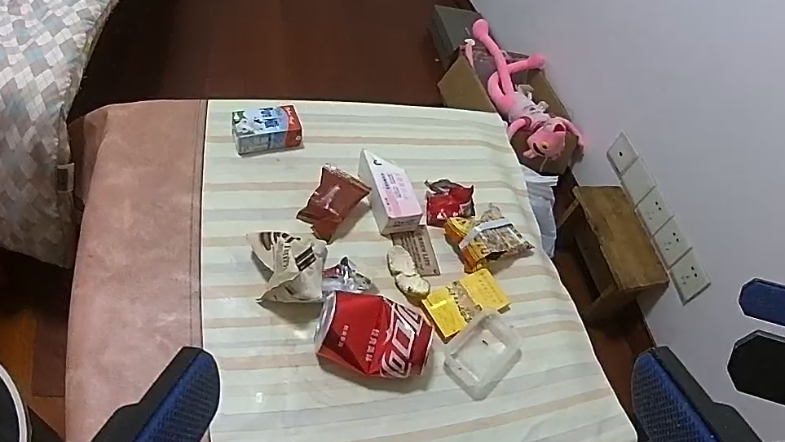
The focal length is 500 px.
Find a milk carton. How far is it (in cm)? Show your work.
Position in the image: (267, 129)
Endpoints: (232, 135), (301, 124)
Size in pixels = √((301 − 232)² + (135 − 124)²) = 70 px
Physical size ≈ 9.3 cm
Depth = focal length × physical size ÷ size in pixels = 500 × 9.3 ÷ 70 = 66.4 cm
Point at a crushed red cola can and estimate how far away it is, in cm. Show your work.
Position in the image: (376, 334)
Endpoints: (318, 325), (430, 347)
Size in pixels = √((430 − 318)² + (347 − 325)²) = 114 px
Physical size ≈ 11.1 cm
Depth = focal length × physical size ÷ size in pixels = 500 × 11.1 ÷ 114 = 48.7 cm
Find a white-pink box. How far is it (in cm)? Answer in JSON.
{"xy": [392, 192], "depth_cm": 61.9}
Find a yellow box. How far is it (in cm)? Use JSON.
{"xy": [469, 300], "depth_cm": 58.0}
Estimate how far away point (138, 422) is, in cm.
8.2
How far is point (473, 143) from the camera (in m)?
0.779
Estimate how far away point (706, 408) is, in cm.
8.3
